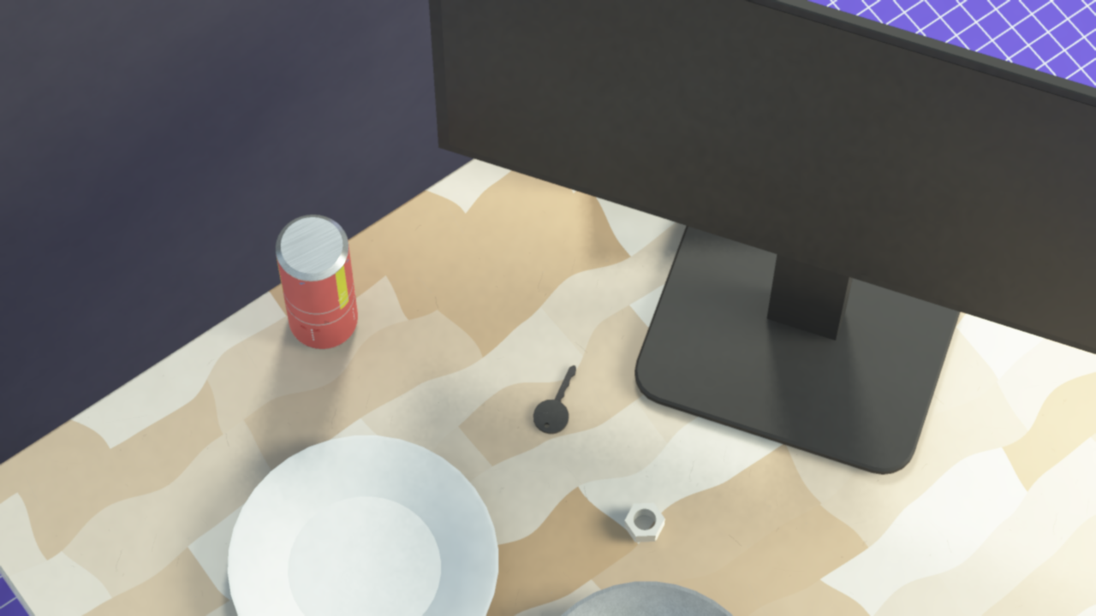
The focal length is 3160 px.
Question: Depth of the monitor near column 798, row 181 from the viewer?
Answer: 2.16 m

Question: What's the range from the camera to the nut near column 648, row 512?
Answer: 2.34 m

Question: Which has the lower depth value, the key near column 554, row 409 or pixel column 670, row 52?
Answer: pixel column 670, row 52

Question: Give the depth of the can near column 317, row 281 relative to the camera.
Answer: 2.28 m

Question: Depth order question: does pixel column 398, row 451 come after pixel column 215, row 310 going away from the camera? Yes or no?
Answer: no

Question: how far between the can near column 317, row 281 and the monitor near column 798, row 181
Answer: 0.37 m

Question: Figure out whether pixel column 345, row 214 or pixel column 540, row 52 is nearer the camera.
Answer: pixel column 540, row 52

